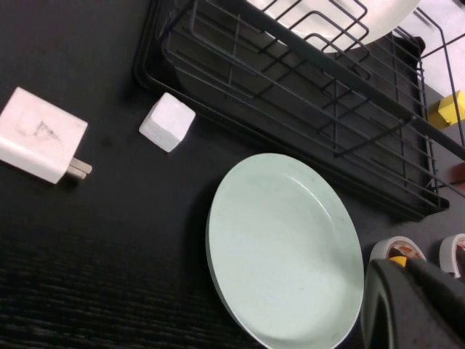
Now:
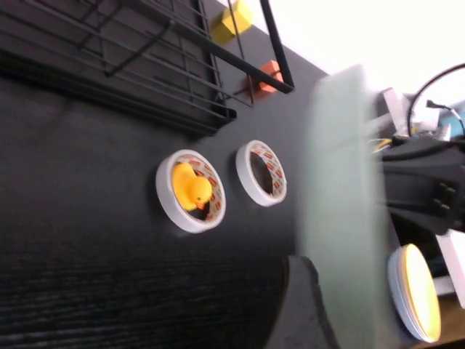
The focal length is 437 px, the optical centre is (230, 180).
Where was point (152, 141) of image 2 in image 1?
[363, 218]
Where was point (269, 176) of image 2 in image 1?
out of view
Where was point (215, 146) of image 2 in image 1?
[419, 232]
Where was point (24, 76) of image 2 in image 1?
[272, 150]
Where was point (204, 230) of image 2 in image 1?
hidden
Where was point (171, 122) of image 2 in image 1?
[381, 203]
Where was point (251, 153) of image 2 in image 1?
[457, 246]
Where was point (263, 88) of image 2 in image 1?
out of view
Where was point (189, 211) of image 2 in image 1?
hidden
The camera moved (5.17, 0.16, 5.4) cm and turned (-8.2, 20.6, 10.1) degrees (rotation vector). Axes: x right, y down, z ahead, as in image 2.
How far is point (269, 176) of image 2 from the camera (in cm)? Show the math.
Same point in image 1: out of view, so can't triangulate
Depth by eye: about 66.8 cm
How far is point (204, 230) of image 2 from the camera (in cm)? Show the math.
Same point in image 1: hidden, so can't triangulate
Depth by eye: about 50.5 cm
